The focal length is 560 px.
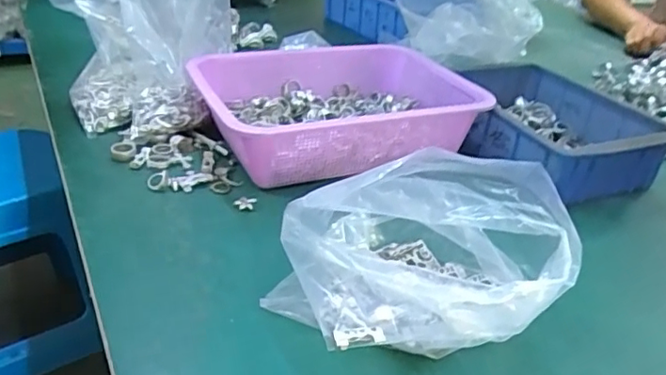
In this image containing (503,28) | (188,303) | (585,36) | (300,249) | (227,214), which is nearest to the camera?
(300,249)

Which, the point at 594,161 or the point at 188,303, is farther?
the point at 594,161

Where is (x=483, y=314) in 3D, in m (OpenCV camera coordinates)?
(0.090, 0.076, 0.337)

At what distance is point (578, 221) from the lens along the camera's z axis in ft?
1.864

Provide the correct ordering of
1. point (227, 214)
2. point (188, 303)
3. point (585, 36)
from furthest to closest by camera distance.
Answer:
point (585, 36) > point (227, 214) > point (188, 303)

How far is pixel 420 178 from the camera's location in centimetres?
38.9

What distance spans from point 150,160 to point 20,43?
7.419 feet

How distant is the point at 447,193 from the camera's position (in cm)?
39.2

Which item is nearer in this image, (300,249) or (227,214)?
(300,249)

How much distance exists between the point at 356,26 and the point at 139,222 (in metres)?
0.746

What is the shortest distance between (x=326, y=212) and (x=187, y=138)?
0.284 meters

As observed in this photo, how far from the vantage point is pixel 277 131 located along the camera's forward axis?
503mm

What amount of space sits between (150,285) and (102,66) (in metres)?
0.367

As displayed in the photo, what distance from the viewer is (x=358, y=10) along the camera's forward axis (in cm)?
110.2

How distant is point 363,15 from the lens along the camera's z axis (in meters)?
1.087

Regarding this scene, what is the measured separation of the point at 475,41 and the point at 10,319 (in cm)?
125.0

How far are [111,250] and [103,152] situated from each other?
17.9 centimetres

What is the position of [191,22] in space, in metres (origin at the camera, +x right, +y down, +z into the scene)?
(-0.192, -0.224, 0.766)

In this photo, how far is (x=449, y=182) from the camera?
388 mm

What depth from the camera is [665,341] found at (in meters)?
0.425

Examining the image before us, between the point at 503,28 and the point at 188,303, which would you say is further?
the point at 503,28

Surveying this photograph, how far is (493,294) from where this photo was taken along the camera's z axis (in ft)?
1.063

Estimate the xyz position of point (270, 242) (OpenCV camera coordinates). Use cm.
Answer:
(-5.4, 4.7, 48.3)
